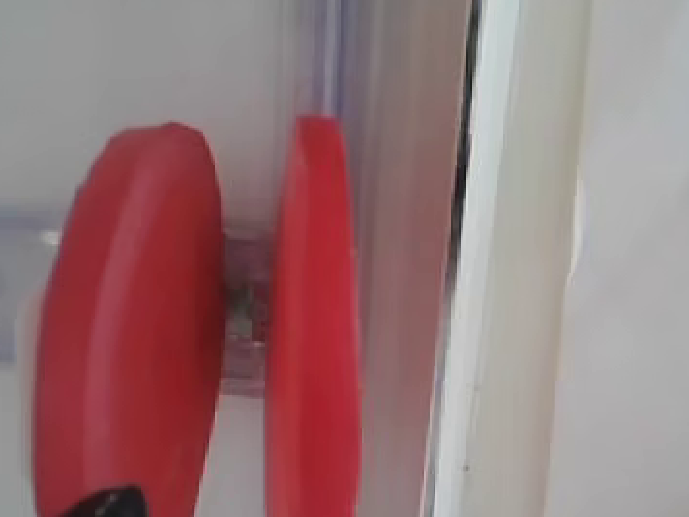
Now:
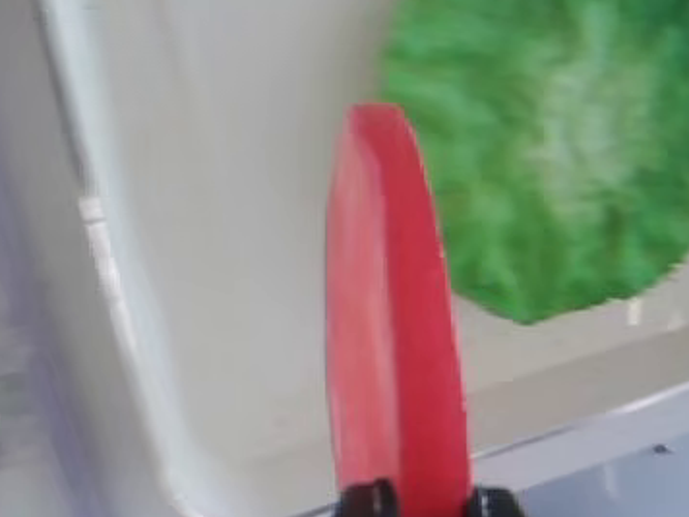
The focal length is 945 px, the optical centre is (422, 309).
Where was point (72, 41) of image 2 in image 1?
[457, 496]
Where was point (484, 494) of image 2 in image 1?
on the gripper
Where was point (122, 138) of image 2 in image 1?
out of view
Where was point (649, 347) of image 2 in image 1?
out of view
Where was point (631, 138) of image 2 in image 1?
out of view
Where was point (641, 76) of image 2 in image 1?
out of view
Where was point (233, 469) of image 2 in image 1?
out of view
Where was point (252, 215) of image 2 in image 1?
out of view
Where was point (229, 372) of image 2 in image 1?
out of view
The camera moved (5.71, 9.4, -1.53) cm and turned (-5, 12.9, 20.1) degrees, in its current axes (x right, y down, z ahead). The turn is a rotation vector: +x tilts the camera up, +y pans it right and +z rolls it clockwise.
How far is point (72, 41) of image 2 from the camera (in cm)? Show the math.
Same point in image 1: (457, 496)
Lens distortion: small
With the camera's turn undone = (457, 496) rotated by (5, -12.9, -20.1) degrees = (296, 428)
Parallax in y = 428 − 41 = 387 px
Pixels from centre = 428 − 309 = 119 px
Depth = (focal length × move down − pixels from centre × move ahead) / parallax = (945 × 9.4 − 119 × (-1.53)) / 387 = (8883 − (-182.07)) / 387 = 9065.07 / 387 = 23.4 cm
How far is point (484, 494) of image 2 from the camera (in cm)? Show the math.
Same point in image 1: it moves with the camera, so can't triangulate
Depth by eye ≈ 11.3 cm
